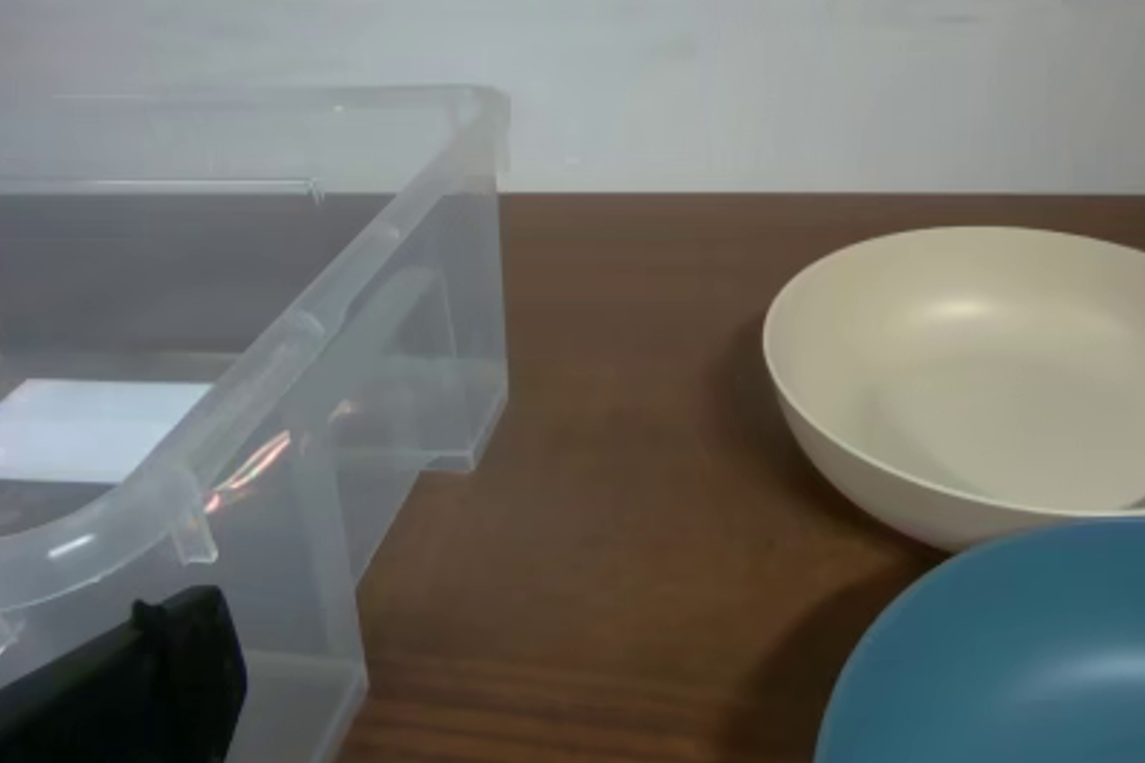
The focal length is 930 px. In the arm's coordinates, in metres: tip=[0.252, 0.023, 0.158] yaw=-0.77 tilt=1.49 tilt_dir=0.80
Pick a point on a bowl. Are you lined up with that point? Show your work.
Bowl: pixel (1034, 382)
Spot straight below the gripper: below the image
Gap right in the image: about 0.146 m
Gap up in the image: about 0.275 m
Image right, in the arm's axes = (cos(yaw), sin(yaw)) = (cos(-0.77), sin(-0.77)) = (0.718, -0.696)
Image up, in the arm's axes = (-sin(yaw), cos(yaw)) = (0.696, 0.718)
Move = gap right * image right + gap up * image up = 0.146 * (0.718, -0.696) + 0.275 * (0.696, 0.718) = (0.296, 0.096) m
Goal = tip + move = (0.252, 0.023) + (0.296, 0.096) = (0.548, 0.119) m
Length of the move = sqrt(0.296^2 + 0.096^2) = 0.311 m
Lined up (within 0.02 m)? 0.311 >= 0.02, so no
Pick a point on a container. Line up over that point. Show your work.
Container: pixel (142, 299)
Spot straight below the gripper: below the image
Gap right in the image: about -0.269 m
Gap up in the image: about 0.322 m
Image right, in the arm's axes = (cos(yaw), sin(yaw)) = (cos(-0.77), sin(-0.77)) = (0.718, -0.696)
Image up, in the arm's axes = (-sin(yaw), cos(yaw)) = (0.696, 0.718)
Move = gap right * image right + gap up * image up = -0.269 * (0.718, -0.696) + 0.322 * (0.696, 0.718) = (0.031, 0.418) m
Goal = tip + move = (0.252, 0.023) + (0.031, 0.418) = (0.283, 0.441) m
Length of the move = sqrt(0.031^2 + 0.418^2) = 0.419 m
Already lined up (within 0.02 m)? 0.419 >= 0.02, so no
